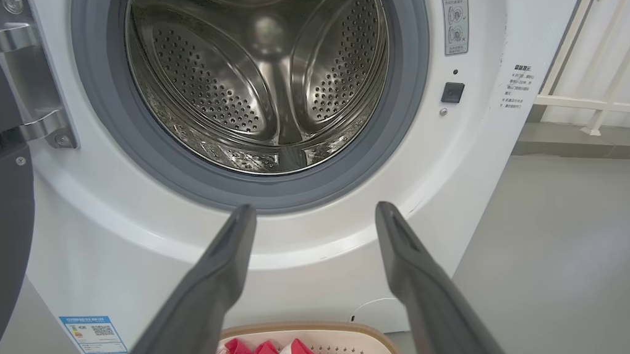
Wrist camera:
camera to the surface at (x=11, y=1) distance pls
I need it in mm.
236 millimeters
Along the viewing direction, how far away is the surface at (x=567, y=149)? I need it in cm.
131.2 centimeters
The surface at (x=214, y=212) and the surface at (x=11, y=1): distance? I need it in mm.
270 millimeters
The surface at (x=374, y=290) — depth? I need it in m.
0.476 meters
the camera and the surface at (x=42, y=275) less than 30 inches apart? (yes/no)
yes
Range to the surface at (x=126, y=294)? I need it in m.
0.406 meters
